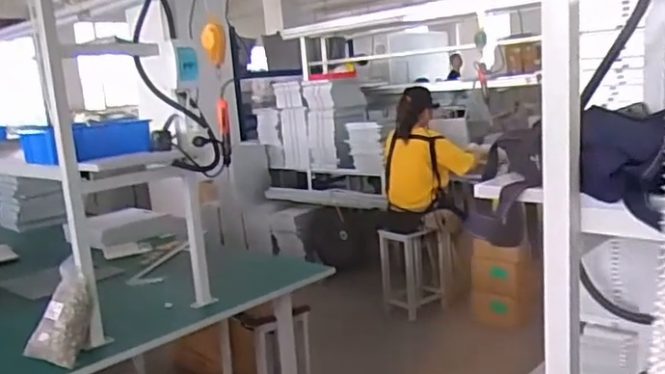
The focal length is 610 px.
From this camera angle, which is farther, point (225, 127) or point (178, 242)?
point (178, 242)

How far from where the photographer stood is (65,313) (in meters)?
1.375

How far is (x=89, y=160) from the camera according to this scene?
1.398 metres

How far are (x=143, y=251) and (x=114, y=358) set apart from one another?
686 millimetres

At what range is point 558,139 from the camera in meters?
0.659

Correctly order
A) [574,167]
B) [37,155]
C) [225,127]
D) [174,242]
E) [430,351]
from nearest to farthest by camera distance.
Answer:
[574,167] → [37,155] → [225,127] → [174,242] → [430,351]

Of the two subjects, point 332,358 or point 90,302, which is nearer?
point 90,302

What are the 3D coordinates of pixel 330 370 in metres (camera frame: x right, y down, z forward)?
(-0.010, 0.739, 2.453)

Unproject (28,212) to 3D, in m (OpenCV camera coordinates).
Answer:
(-1.299, 0.109, 2.606)

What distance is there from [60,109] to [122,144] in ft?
0.682

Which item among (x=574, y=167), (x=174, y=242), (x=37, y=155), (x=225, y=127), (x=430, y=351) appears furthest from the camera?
(x=430, y=351)

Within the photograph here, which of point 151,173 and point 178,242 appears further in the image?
point 178,242

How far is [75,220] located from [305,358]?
1078mm

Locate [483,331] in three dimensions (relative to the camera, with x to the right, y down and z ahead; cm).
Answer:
(65.6, 62.7, 264.9)

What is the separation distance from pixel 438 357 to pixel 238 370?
854 mm

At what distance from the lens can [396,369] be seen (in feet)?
8.402

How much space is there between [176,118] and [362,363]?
1421mm

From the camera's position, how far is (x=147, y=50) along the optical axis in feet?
4.946

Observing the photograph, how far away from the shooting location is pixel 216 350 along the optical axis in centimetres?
245.7

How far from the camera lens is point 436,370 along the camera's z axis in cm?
259.3

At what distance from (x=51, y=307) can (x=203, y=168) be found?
48.1 centimetres

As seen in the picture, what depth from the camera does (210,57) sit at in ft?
5.783

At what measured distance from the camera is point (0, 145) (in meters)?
2.256
